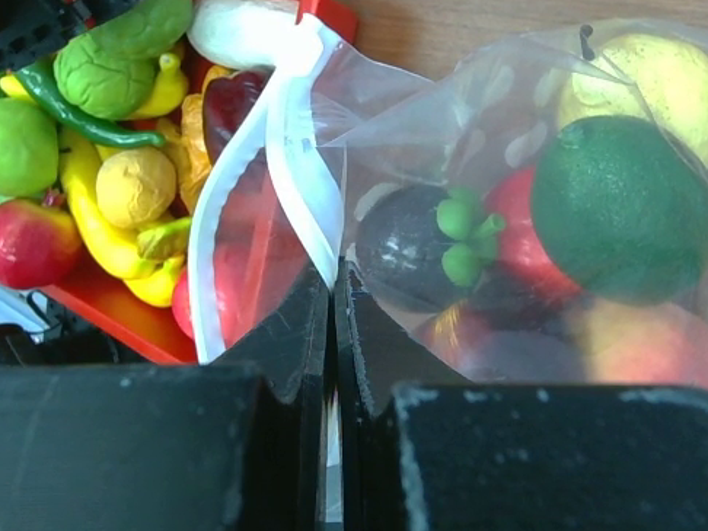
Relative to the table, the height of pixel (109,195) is 0.077 m.
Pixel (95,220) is 0.069 m above the table.
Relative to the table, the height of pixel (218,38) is 0.053 m.
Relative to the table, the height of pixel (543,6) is 0.000 m.
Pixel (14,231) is 0.109 m above the table.
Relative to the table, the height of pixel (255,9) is 0.052 m.
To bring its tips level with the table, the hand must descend 0.230 m.
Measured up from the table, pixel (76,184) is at 0.068 m.
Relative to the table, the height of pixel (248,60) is 0.046 m.
